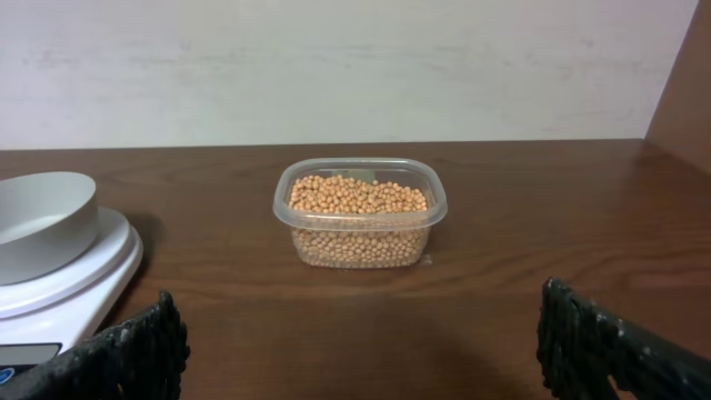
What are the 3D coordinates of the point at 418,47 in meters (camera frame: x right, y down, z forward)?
(0.103, -0.234, 0.557)

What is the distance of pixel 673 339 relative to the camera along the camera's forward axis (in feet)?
0.942

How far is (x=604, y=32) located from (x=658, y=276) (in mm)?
412

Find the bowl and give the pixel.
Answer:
(40, 227)

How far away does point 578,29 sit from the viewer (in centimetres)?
55.9

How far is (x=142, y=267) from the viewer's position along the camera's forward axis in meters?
0.358

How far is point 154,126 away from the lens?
0.592m

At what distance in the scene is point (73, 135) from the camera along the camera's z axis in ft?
1.935

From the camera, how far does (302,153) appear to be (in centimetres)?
58.7

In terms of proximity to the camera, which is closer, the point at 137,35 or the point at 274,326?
the point at 274,326

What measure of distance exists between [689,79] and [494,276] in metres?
0.527

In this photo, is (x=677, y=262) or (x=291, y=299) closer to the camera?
(x=291, y=299)

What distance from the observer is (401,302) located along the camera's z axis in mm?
320

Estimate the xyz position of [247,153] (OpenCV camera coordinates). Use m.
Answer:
(-0.172, -0.072, 0.592)

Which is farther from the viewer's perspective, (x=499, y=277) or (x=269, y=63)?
(x=269, y=63)

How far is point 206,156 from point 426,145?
36.7cm

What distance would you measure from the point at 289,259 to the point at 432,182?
164 millimetres

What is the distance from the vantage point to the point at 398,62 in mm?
568
